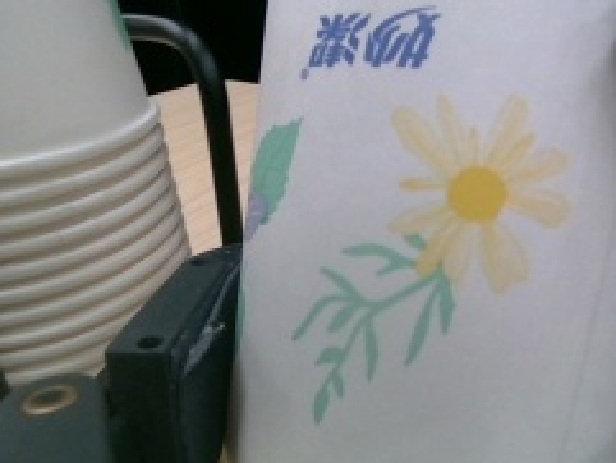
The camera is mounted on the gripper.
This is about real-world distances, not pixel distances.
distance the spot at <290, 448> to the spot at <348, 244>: 2.5 cm
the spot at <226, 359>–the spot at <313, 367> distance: 1.7 cm
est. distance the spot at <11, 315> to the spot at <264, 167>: 8.8 cm
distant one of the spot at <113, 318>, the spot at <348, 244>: The spot at <113, 318>
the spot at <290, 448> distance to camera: 6.2 cm
